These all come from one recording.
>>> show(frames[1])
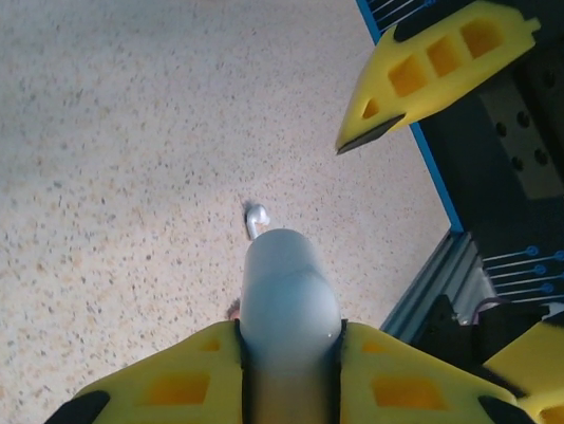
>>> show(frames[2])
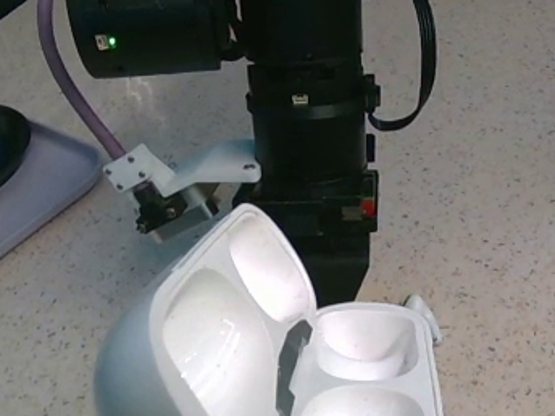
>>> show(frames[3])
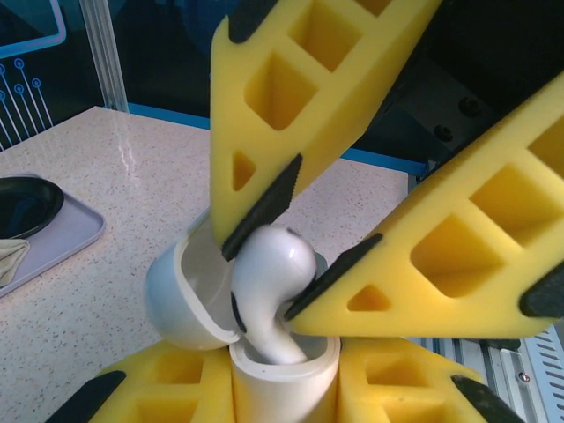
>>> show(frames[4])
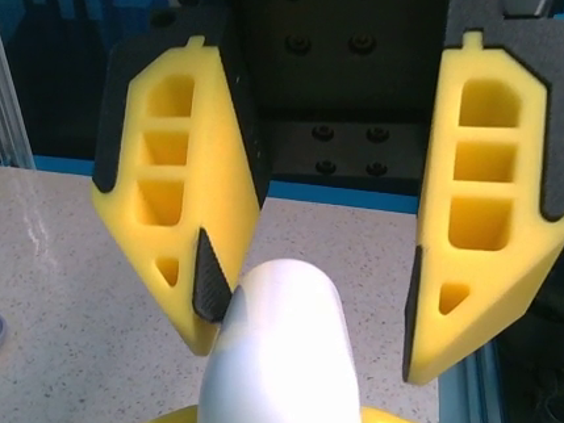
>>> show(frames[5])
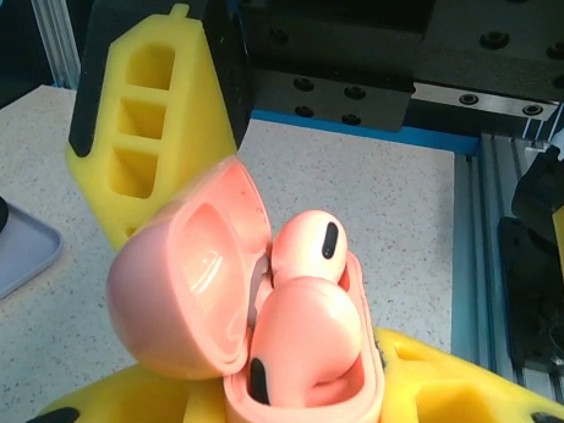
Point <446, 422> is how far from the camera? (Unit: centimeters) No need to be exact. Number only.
7
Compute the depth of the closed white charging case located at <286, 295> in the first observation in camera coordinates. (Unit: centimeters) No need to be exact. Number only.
8
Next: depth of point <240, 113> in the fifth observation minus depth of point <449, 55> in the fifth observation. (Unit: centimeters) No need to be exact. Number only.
2
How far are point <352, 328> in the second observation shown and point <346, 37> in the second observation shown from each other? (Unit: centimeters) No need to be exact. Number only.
21
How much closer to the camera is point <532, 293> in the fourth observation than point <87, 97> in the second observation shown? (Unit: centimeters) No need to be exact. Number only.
51
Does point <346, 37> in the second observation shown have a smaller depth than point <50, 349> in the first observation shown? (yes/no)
no
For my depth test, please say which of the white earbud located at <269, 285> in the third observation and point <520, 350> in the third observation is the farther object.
point <520, 350> in the third observation
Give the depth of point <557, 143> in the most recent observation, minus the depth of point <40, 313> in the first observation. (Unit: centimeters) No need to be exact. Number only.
15
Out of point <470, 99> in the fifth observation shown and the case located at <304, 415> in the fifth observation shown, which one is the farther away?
point <470, 99> in the fifth observation shown
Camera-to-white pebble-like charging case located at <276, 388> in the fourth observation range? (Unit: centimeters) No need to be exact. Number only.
6
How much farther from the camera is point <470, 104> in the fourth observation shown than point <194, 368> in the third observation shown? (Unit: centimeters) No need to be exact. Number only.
4
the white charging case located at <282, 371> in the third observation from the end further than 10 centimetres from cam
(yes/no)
no
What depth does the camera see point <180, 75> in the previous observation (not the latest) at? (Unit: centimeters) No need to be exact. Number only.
11
